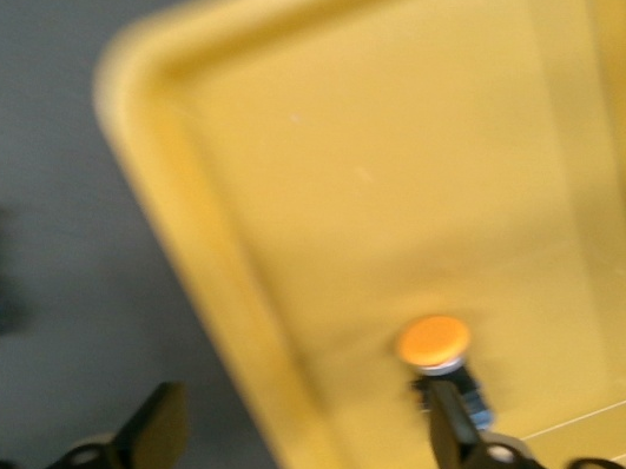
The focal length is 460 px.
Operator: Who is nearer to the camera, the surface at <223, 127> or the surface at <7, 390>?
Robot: the surface at <223, 127>
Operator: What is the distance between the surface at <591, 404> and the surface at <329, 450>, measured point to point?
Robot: 0.176 m
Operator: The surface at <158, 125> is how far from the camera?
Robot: 0.222 m
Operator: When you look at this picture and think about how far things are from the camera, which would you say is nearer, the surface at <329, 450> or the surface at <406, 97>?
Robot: the surface at <406, 97>
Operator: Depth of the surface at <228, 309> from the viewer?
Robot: 0.238 m
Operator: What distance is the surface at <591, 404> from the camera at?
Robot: 0.292 m
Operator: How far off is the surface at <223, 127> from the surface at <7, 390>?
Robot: 0.208 m
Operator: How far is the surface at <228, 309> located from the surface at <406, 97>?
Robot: 0.143 m
